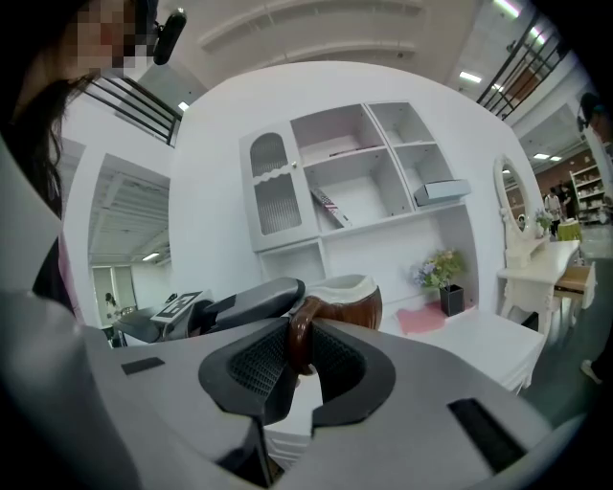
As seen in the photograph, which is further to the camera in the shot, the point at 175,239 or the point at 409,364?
the point at 175,239

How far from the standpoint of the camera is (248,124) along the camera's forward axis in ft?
3.36

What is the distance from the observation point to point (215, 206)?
3.433 ft

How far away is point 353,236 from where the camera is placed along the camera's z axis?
804 mm

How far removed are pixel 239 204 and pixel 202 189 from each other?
19.44 inches

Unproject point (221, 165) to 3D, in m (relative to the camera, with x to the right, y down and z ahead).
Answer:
(-0.718, -0.696, 1.058)

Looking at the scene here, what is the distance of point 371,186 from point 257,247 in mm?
726

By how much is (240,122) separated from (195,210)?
0.91 m

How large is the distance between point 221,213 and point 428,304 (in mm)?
1530

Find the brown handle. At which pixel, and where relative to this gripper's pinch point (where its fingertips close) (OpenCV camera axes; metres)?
[300,334], offset (0.004, 0.009, -0.014)

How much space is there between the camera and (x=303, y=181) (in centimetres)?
59.8

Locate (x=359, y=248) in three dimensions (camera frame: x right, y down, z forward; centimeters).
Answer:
(31.0, 1.6, 79.5)

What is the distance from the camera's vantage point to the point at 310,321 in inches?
3.83

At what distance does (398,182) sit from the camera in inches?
21.53

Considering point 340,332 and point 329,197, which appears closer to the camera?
point 340,332

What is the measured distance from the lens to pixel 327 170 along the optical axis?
67.7cm

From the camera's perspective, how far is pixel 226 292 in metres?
1.00

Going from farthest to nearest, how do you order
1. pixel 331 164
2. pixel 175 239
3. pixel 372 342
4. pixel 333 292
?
pixel 175 239 → pixel 331 164 → pixel 333 292 → pixel 372 342
